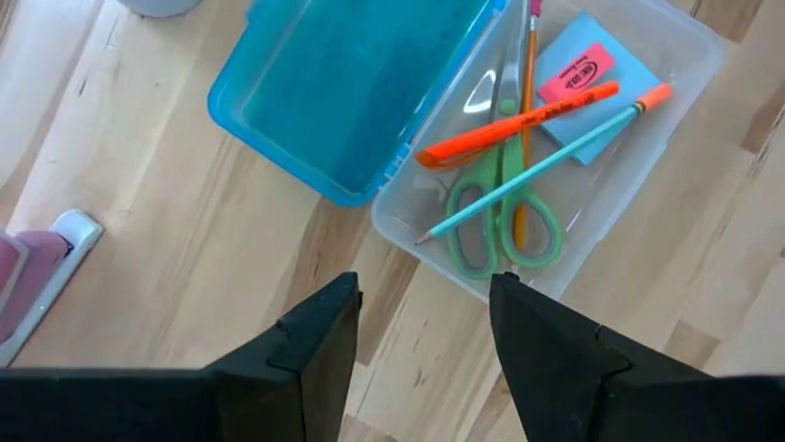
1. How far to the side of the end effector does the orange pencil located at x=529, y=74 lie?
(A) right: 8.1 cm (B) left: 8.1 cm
A
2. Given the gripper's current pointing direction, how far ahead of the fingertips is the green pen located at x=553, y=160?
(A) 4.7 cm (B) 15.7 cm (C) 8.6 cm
B
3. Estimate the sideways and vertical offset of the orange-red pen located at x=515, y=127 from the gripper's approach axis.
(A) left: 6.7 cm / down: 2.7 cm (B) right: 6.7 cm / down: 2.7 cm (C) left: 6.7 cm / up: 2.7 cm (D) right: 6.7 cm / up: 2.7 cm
D
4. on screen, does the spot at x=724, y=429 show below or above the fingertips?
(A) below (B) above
A
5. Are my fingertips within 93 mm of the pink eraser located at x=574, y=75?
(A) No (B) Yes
A
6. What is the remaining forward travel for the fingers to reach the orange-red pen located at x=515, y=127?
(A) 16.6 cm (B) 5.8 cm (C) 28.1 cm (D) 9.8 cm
A
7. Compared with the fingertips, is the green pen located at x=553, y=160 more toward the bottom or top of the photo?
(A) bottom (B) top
B
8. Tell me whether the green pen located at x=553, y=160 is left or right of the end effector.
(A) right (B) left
A
